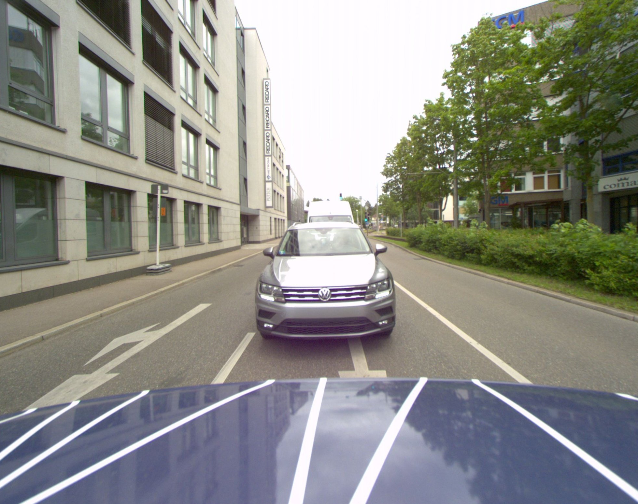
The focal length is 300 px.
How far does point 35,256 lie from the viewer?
6638 millimetres

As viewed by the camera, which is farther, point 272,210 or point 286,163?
point 286,163

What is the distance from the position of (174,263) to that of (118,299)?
16.4 ft

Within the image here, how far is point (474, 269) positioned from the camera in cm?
1048

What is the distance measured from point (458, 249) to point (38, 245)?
42.0 ft

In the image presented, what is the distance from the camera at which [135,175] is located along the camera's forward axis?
9619mm

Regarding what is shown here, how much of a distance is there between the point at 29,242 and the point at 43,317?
1.84 meters

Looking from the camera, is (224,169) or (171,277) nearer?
(171,277)

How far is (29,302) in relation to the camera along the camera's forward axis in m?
6.30

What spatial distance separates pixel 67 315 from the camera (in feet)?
20.0

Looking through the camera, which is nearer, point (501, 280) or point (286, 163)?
point (501, 280)

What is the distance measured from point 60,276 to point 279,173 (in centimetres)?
3603

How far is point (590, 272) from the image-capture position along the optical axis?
20.3 ft

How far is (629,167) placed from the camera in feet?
47.4

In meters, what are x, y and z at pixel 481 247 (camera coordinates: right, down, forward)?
(5.58, -0.18, 10.11)

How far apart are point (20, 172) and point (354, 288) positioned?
23.6 ft

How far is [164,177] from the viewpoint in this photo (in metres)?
11.4

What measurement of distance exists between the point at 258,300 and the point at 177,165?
10.9 meters

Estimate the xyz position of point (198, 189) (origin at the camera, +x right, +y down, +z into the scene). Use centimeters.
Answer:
(-589, -310, 1444)

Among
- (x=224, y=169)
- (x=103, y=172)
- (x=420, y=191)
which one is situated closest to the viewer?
(x=103, y=172)

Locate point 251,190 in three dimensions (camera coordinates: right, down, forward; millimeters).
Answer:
(-6464, -5922, 28192)

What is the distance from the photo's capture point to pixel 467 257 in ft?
34.5

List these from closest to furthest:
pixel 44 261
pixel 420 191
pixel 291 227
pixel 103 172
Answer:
pixel 44 261, pixel 103 172, pixel 420 191, pixel 291 227
